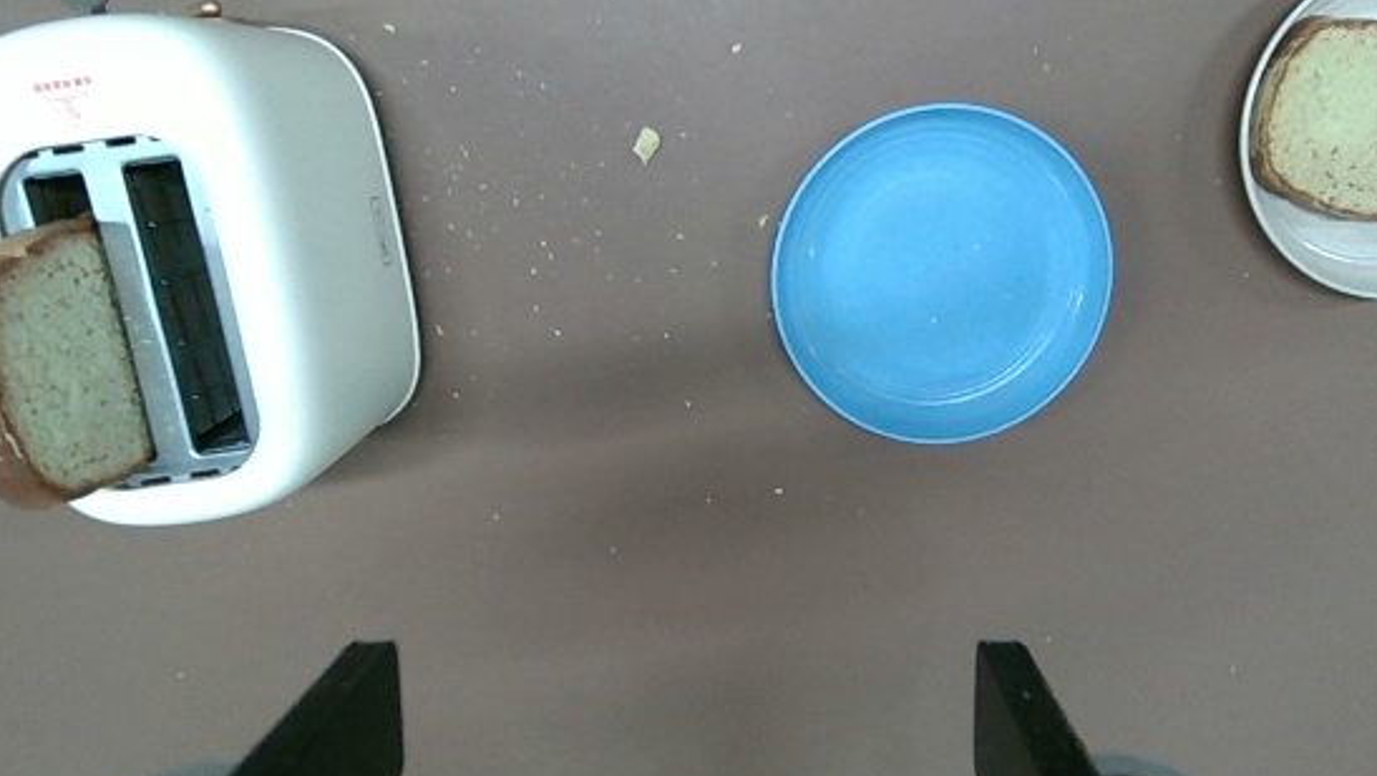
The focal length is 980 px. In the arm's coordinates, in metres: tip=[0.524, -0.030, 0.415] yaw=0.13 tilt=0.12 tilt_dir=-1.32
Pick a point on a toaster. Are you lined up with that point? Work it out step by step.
Toaster: at (217, 142)
Where the gripper would land: (725, 250)
Gap right in the picture: about -0.207 m
Gap up in the picture: about 0.076 m
Picture right, in the arm's axes = (cos(yaw), sin(yaw)) = (cos(0.13), sin(0.13)) = (0.992, 0.130)
Picture up, in the arm's axes = (-sin(yaw), cos(yaw)) = (-0.130, 0.992)
Move = gap right * picture right + gap up * picture up = -0.207 * (0.992, 0.130) + 0.076 * (-0.130, 0.992) = (-0.215, 0.048) m
New position = tip + move = (0.524, -0.030) + (-0.215, 0.048) = (0.309, 0.018) m
Length of the move = sqrt((-0.215)^2 + 0.048^2) = 0.220 m
Lined up (within 0.02 m)? 0.220 >= 0.02, so no
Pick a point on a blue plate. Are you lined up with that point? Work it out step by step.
Blue plate: at (942, 255)
Where the gripper would land: (725, 250)
Gap right in the picture: about 0.128 m
Gap up in the picture: about -0.006 m
Picture right, in the arm's axes = (cos(yaw), sin(yaw)) = (cos(0.13), sin(0.13)) = (0.992, 0.130)
Picture up, in the arm's axes = (-sin(yaw), cos(yaw)) = (-0.130, 0.992)
Move = gap right * picture right + gap up * picture up = 0.128 * (0.992, 0.130) + (-0.006) * (-0.130, 0.992) = (0.128, 0.011) m
New position = tip + move = (0.524, -0.030) + (0.128, 0.011) = (0.652, -0.019) m
Length of the move = sqrt(0.128^2 + 0.011^2) = 0.128 m
Lined up (within 0.02 m)? 0.128 >= 0.02, so no
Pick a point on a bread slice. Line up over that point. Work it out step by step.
Bread slice: at (36, 369)
Where the gripper would land: (725, 250)
Gap right in the picture: about -0.259 m
Gap up in the picture: about -0.005 m
Picture right, in the arm's axes = (cos(yaw), sin(yaw)) = (cos(0.13), sin(0.13)) = (0.992, 0.130)
Picture up, in the arm's axes = (-sin(yaw), cos(yaw)) = (-0.130, 0.992)
Move = gap right * picture right + gap up * picture up = -0.259 * (0.992, 0.130) + (-0.005) * (-0.130, 0.992) = (-0.256, -0.039) m
New position = tip + move = (0.524, -0.030) + (-0.256, -0.039) = (0.268, -0.069) m
Length of the move = sqrt((-0.256)^2 + (-0.039)^2) = 0.259 m
Lined up already (within 0.02 m)? 0.259 >= 0.02, so no
